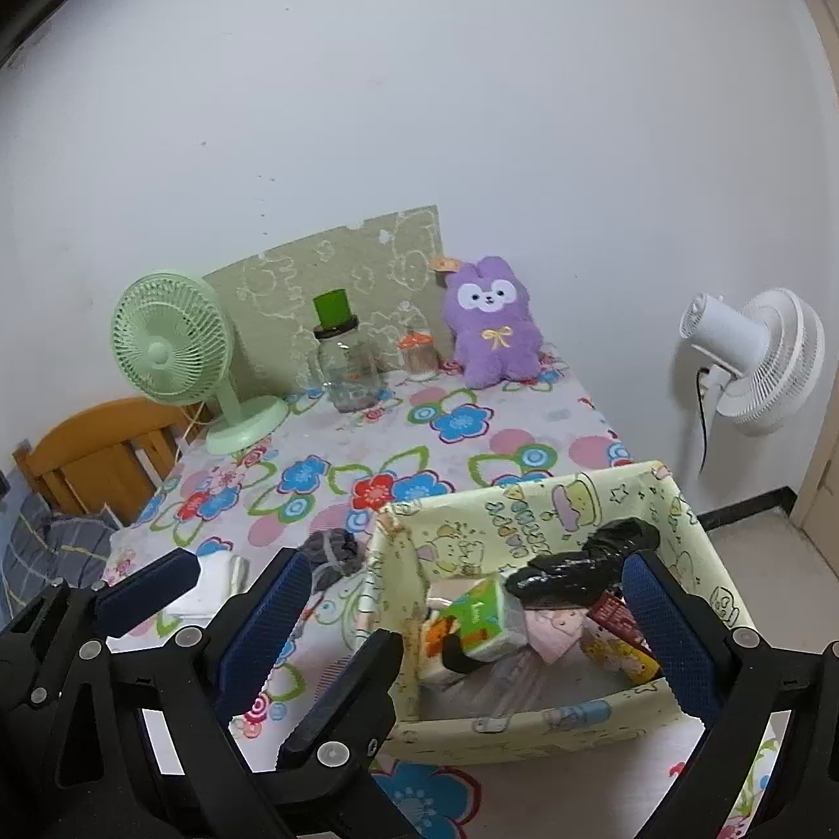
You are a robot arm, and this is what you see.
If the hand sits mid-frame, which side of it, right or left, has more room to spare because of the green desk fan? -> right
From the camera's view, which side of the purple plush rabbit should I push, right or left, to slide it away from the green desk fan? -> left
